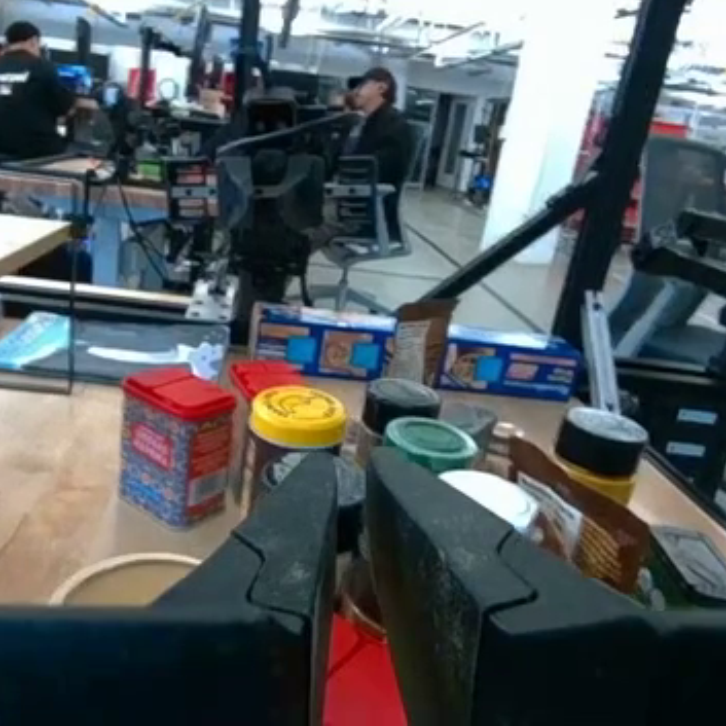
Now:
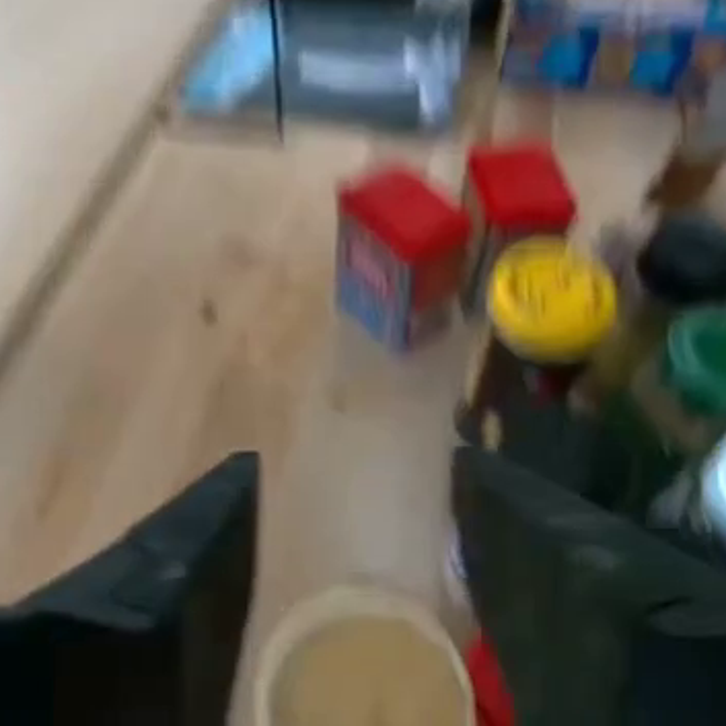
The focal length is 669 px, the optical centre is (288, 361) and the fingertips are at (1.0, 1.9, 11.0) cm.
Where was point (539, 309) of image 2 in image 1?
[289, 413]
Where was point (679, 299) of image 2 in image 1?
[391, 417]
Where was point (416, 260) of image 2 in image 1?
[193, 421]
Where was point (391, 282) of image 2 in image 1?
[171, 449]
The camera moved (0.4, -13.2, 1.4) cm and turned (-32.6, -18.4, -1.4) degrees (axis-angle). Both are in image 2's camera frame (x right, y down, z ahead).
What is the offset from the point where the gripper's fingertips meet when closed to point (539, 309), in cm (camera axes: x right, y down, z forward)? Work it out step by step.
In image 1: (289, 413)
Lens distortion: small
Corrected for the turn = (289, 413) rotated by (32.6, 18.4, 1.4) degrees = (538, -7)
Disparity in y = -7 - 309 = -316 px
Pixels from centre = -7 - 361 = -368 px
Depth = (focal length * move down - pixels from centre * move ahead) / disparity = (669 * (-13.2) - (-368) * 1.4) / (-316) = (-8830.8 - (-515.2)) / (-316) = -8315.6 / (-316) = 26.3 cm
Right of the camera = (x - centre x) * depth / focal length = (539 - 288) * 26.3 / 669 = 9.9 cm
Down from the camera = (y - centre y) * depth / focal length = (309 - 361) * 26.3 / 669 = -2.0 cm
From the fingertips = (right, down, depth) - fingertips = (9.9, -2.0, 26.3) - (1.0, 1.9, 11.0) = (8.9, -3.9, 15.3) cm
Is that point where the fingertips would close? no
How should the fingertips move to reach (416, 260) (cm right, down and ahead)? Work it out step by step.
In image 1: (193, 421)
Lens distortion: small
Corrected for the turn = (193, 421) rotated by (32.6, 18.4, 1.4) degrees = (422, 8)
Disparity in y = 8 - 260 = -252 px
Pixels from centre = 8 - 361 = -353 px
Depth = (focal length * move down - pixels from centre * move ahead) / disparity = (669 * (-13.2) - (-353) * 1.4) / (-252) = (-8830.8 - (-494.2)) / (-252) = -8336.6 / (-252) = 33.1 cm
Right of the camera = (x - centre x) * depth / focal length = (416 - 288) * 33.1 / 669 = 6.3 cm
Down from the camera = (y - centre y) * depth / focal length = (260 - 361) * 33.1 / 669 = -5.0 cm
From the fingertips = (right, down, depth) - fingertips = (6.3, -5.0, 33.1) - (1.0, 1.9, 11.0) = (5.3, -6.9, 22.1) cm
Is that point where the fingertips would close? no
